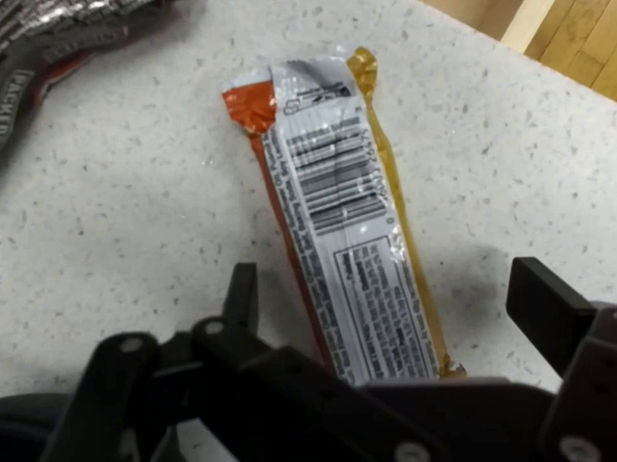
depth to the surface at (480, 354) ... 17.8 centimeters
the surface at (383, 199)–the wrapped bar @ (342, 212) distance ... 1.3 centimeters
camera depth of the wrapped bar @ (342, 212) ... 14.6 centimeters
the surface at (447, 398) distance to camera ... 9.0 centimeters
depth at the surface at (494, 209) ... 16.8 centimeters
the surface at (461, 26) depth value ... 15.8 centimeters
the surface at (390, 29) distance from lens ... 15.9 centimeters
